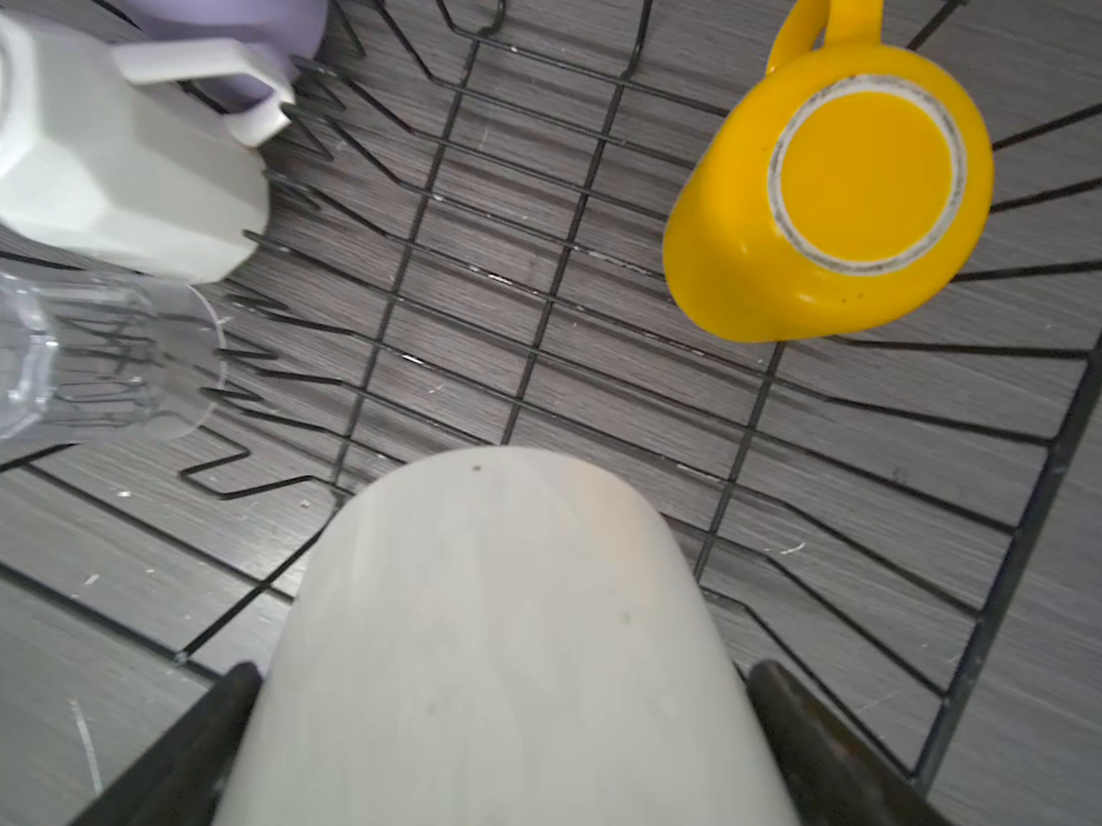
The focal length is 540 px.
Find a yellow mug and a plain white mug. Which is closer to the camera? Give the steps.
Yellow mug: at (830, 210), depth ≈ 15.1 cm
Plain white mug: at (48, 123), depth ≈ 17.4 cm
Depths: 15.1 < 17.4
Closer: yellow mug
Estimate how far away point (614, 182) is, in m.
0.27
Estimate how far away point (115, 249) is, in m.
0.21
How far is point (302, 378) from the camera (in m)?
0.29
